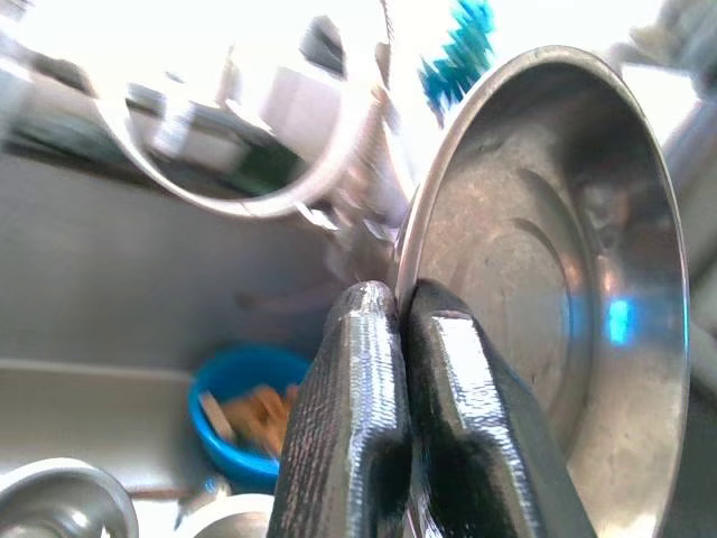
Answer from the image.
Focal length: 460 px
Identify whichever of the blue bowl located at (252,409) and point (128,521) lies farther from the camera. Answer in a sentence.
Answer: Comparing point (128,521) and the blue bowl located at (252,409), the more distant object is the blue bowl located at (252,409).
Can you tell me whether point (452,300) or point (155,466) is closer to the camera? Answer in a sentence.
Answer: When point (452,300) and point (155,466) are compared by distance to the camera, the closer is point (452,300).
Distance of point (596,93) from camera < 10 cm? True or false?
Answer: False.
